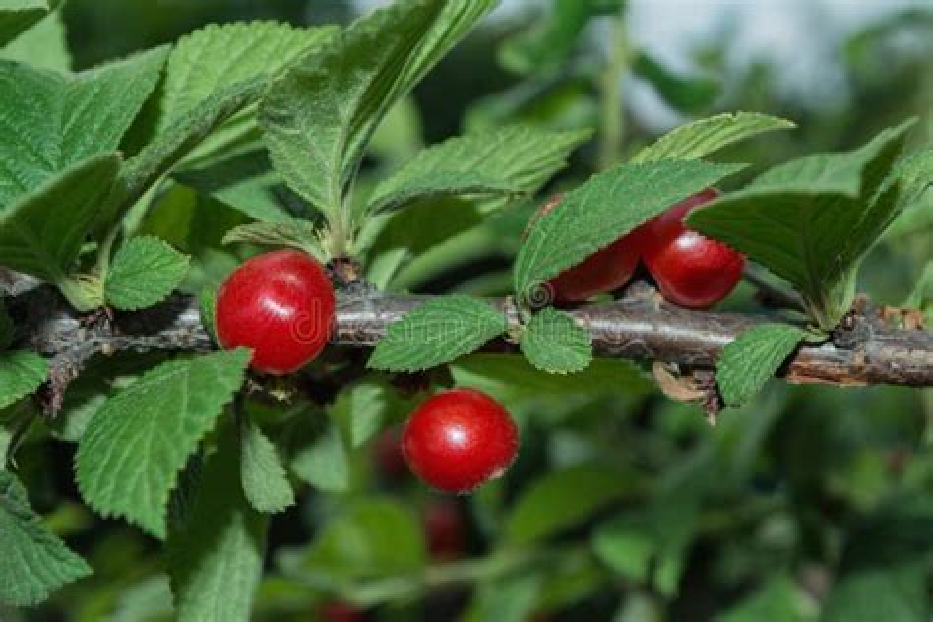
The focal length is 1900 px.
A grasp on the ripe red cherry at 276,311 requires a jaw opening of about 12mm.
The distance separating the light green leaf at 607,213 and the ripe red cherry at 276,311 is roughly 36mm.
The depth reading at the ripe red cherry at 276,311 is 197mm.
